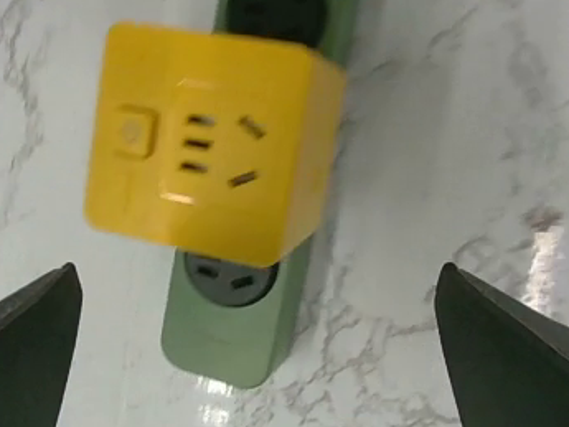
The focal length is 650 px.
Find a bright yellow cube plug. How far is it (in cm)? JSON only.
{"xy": [213, 139], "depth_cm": 17.1}
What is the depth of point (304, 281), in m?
0.258
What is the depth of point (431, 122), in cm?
24.1
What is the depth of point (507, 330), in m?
0.106
